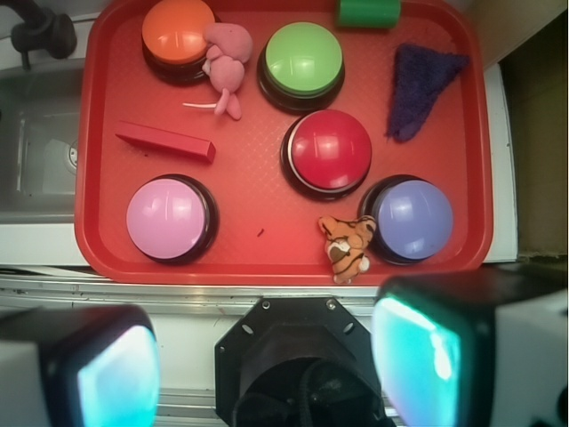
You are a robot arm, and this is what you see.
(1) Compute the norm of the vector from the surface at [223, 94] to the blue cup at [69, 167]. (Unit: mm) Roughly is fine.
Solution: Not visible
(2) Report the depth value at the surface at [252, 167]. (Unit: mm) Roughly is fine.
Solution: 293
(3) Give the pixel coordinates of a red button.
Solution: [327, 151]
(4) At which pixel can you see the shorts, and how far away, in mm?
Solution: Not in the image
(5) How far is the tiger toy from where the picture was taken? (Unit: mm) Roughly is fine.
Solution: 266
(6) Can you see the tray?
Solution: Yes
